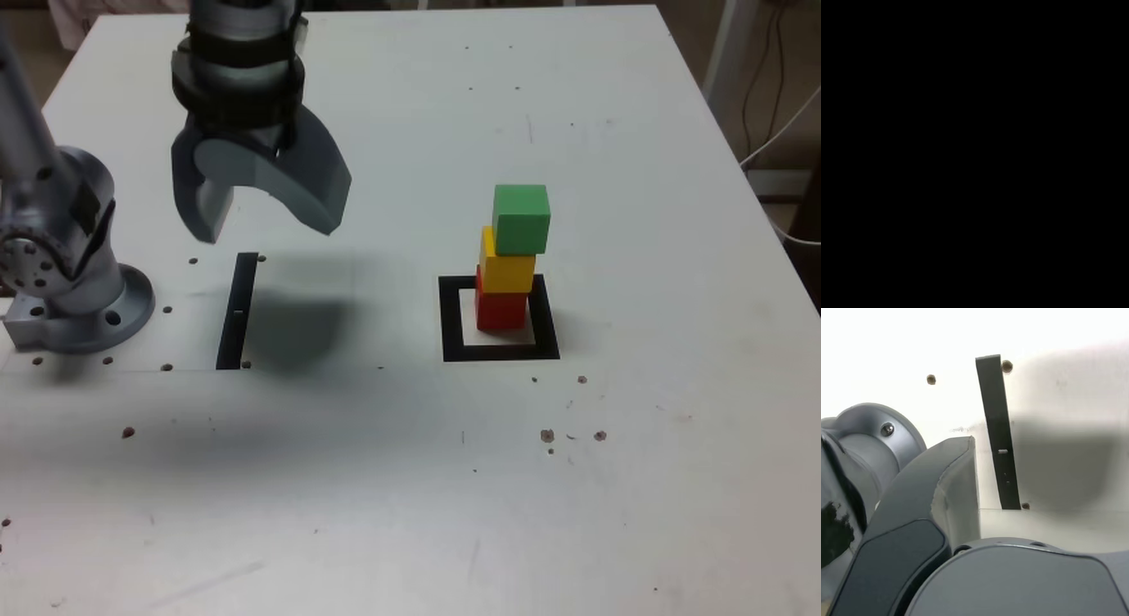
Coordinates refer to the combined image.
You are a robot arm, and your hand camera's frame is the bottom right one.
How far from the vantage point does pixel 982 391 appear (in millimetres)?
206

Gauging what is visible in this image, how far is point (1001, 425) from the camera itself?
0.711ft

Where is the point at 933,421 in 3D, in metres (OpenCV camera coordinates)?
(-0.039, -0.037, 0.230)

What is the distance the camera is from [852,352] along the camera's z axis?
0.215 metres

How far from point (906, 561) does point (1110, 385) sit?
7.24 inches

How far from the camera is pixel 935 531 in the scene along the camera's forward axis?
70mm

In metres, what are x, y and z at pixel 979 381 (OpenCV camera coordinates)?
(0.003, -0.065, 0.203)

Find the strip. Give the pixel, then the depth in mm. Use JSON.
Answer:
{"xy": [997, 430], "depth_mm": 220}

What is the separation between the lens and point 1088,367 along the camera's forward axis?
0.179m

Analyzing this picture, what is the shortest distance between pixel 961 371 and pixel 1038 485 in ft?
0.407

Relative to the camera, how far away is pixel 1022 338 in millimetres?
180

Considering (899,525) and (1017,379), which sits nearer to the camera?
(899,525)

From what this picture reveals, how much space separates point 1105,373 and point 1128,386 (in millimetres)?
19

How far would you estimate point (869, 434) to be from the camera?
0.757 feet

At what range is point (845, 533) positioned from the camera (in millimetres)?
189

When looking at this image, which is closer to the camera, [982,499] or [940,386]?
[940,386]

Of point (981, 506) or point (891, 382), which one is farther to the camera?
point (981, 506)

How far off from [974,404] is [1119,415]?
0.372ft
